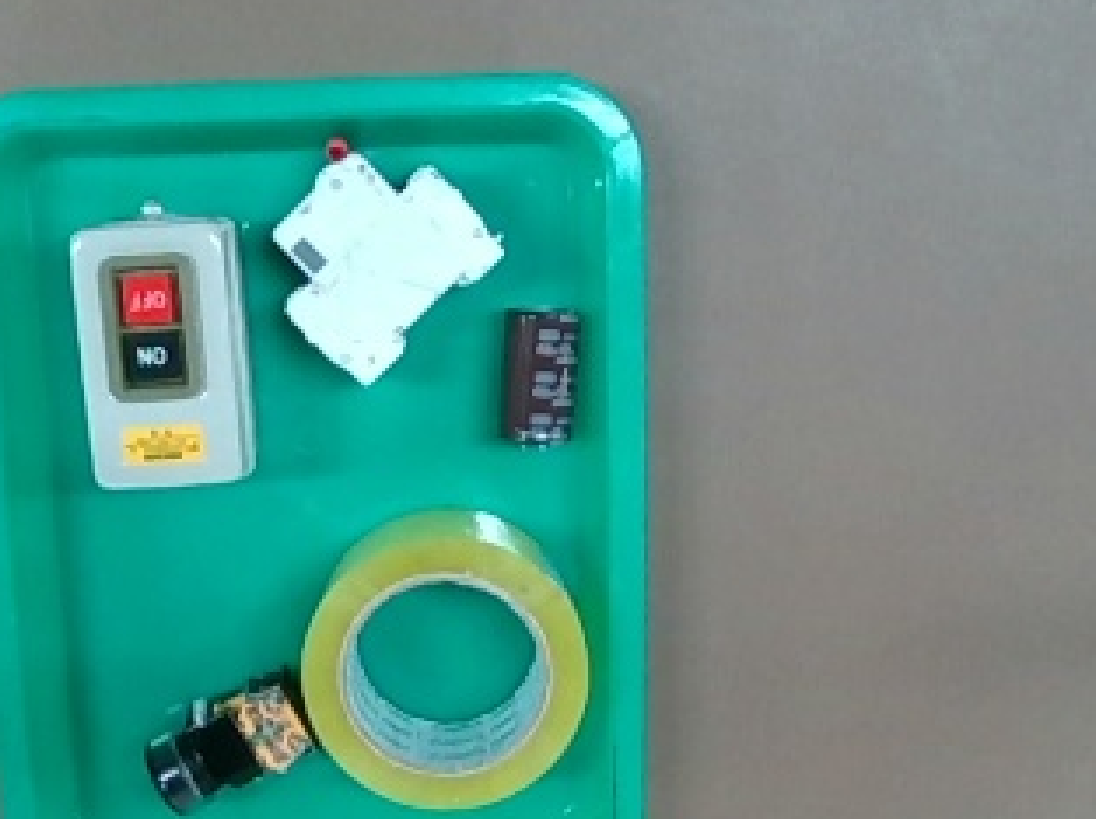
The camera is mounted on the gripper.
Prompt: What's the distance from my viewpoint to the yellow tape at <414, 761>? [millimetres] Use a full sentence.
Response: The distance from the camera to the yellow tape at <414, 761> is 539 millimetres.

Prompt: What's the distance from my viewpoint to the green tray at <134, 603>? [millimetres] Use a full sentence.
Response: The distance from the camera to the green tray at <134, 603> is 569 millimetres.

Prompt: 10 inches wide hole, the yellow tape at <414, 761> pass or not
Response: Yes.

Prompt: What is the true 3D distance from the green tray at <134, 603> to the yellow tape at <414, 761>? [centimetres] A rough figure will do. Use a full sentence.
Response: The distance separating the green tray at <134, 603> and the yellow tape at <414, 761> is roughly 13 centimetres.

